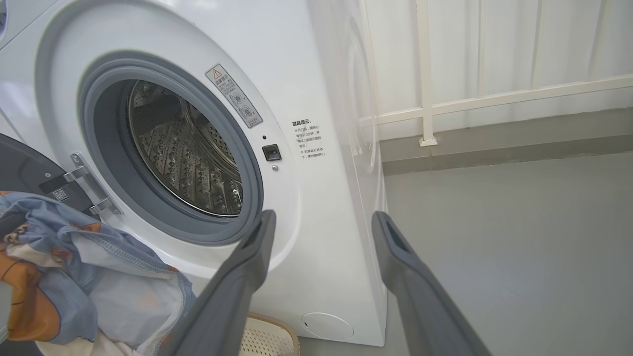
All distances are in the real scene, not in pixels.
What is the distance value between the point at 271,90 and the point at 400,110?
0.77m

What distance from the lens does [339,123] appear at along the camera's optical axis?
0.26 meters

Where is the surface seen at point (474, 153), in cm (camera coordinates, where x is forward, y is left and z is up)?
(81.6, -52.9, 8.3)

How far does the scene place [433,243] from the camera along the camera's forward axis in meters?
0.63

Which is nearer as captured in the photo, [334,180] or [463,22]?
[334,180]

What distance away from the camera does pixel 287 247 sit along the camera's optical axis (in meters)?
0.36

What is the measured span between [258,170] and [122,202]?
1.107ft

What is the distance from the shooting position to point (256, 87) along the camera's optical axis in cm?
24.3

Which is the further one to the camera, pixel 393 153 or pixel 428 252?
pixel 393 153

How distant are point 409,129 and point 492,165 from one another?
31.0cm

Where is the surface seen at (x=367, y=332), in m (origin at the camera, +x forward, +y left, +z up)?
(0.427, -0.087, -0.274)

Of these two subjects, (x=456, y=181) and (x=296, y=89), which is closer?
(x=296, y=89)

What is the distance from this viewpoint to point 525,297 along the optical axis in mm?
456

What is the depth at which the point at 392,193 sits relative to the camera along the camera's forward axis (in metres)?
0.83

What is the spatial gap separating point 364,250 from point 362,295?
97 mm

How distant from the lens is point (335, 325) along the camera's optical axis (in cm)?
44.2

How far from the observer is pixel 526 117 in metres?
0.87

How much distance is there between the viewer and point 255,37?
0.22m

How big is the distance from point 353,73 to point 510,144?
0.73 meters

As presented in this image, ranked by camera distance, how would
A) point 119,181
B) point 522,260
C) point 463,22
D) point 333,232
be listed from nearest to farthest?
point 333,232, point 119,181, point 522,260, point 463,22

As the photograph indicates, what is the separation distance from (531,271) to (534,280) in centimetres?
2.2

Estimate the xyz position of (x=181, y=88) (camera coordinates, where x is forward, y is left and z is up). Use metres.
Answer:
(0.288, 0.164, 0.108)

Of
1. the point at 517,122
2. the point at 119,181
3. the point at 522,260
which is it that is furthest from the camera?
the point at 517,122
